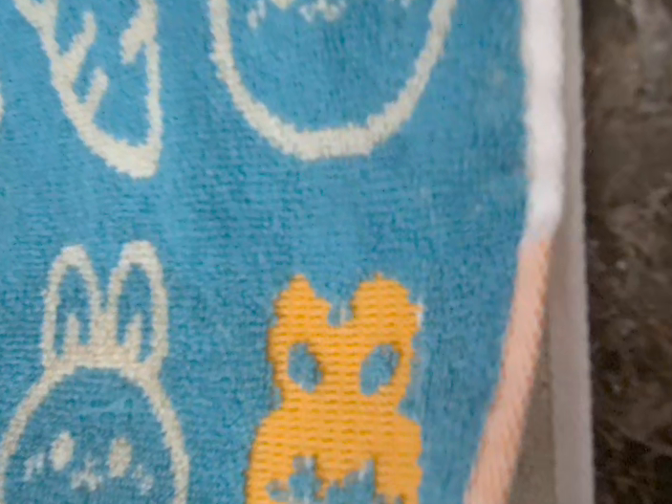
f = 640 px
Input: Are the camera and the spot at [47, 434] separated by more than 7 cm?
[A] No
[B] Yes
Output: [B]
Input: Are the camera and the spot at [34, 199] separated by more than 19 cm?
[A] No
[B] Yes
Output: [A]
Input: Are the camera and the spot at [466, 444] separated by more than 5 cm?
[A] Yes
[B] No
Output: [A]
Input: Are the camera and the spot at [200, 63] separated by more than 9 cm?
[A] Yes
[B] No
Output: [A]
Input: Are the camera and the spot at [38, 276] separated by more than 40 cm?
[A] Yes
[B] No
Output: [B]
